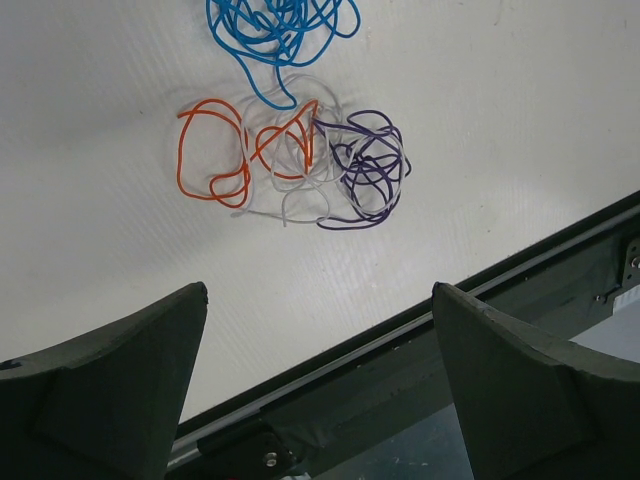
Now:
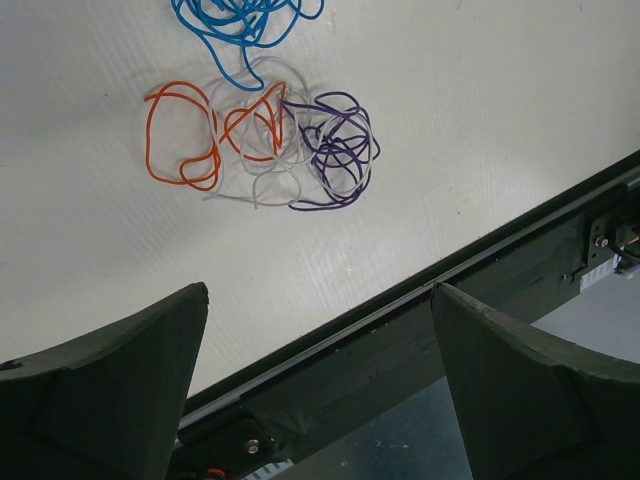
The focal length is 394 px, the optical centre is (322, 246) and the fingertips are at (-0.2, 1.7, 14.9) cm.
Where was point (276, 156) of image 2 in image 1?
[306, 174]
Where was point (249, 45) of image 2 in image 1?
[283, 64]
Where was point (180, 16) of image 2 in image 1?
[216, 36]
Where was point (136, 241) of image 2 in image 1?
[164, 255]
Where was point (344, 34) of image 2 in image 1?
[378, 52]
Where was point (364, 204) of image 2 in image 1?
[392, 221]
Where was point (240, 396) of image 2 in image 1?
[260, 408]
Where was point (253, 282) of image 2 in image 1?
[277, 297]
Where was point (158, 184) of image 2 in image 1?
[188, 200]
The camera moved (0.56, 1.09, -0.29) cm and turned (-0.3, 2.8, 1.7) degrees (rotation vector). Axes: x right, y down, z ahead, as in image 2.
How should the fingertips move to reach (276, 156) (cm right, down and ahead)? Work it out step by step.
In image 1: (306, 174)
Lens distortion: small, but the point shifts too little to triangulate reliably
Estimated depth ~ 26.6 cm
Right of the camera = (x - centre x) * depth / focal length = (276 - 322) * 26.6 / 394 = -3.1 cm
Down from the camera = (y - centre y) * depth / focal length = (156 - 246) * 26.6 / 394 = -6.1 cm
From the fingertips = (right, down, depth) - fingertips = (-3.1, -6.1, 26.6) - (-0.2, 1.7, 14.9) = (-2.9, -7.8, 11.7) cm
Is that point where the fingertips would close? no
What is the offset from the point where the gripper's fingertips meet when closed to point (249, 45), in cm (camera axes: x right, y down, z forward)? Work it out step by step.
In image 1: (283, 64)
Lens distortion: small
Without the rotation = (283, 64) rotated by (0.3, -2.8, -1.7) degrees = (258, 62)
Shift in y = 62 - 45 = 17 px
Pixels from centre = 62 - 246 = -184 px
Depth = (focal length * move down - pixels from centre * move ahead) / shift = (394 * 1.09 - (-184) * (-0.29)) / 17 = (429.46 - 53.36) / 17 = 376.1 / 17 = 22.1 cm
Right of the camera = (x - centre x) * depth / focal length = (249 - 322) * 22.1 / 394 = -4.1 cm
Down from the camera = (y - centre y) * depth / focal length = (45 - 246) * 22.1 / 394 = -11.3 cm
From the fingertips = (right, down, depth) - fingertips = (-4.1, -11.3, 22.1) - (-0.2, 1.7, 14.9) = (-3.9, -13.0, 7.2) cm
Is that point where the fingertips would close? no
